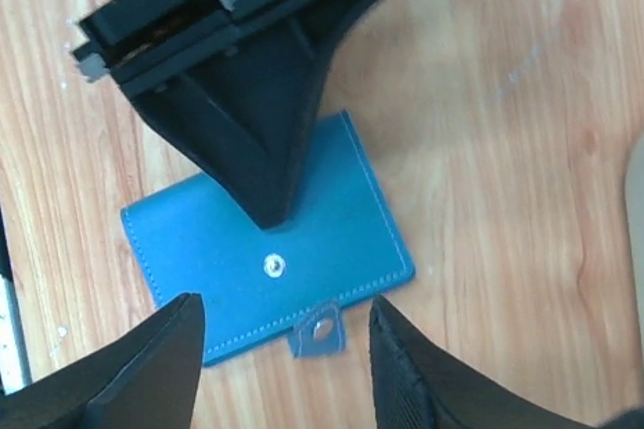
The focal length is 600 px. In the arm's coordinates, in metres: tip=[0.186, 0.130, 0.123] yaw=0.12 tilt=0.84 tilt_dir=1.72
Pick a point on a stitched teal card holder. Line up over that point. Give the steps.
Stitched teal card holder: at (272, 274)
Where the gripper would land: (299, 271)
Offset right in the image ≈ -0.011 m
Offset up in the image ≈ -0.002 m
Image right, in the arm's axes = (cos(yaw), sin(yaw)) = (cos(0.12), sin(0.12)) = (0.993, 0.120)
Image up, in the arm's axes = (-sin(yaw), cos(yaw)) = (-0.120, 0.993)
Move = offset right · image right + offset up · image up = -0.011 · (0.993, 0.120) + (-0.002) · (-0.120, 0.993) = (-0.011, -0.003) m
Goal = tip + move = (0.186, 0.130) + (-0.011, -0.003) = (0.175, 0.127) m
Length of the move = √((-0.011)² + (-0.003)²) = 0.011 m
Lined up to begin with (within 0.02 m)? 0.011 < 0.02, so yes
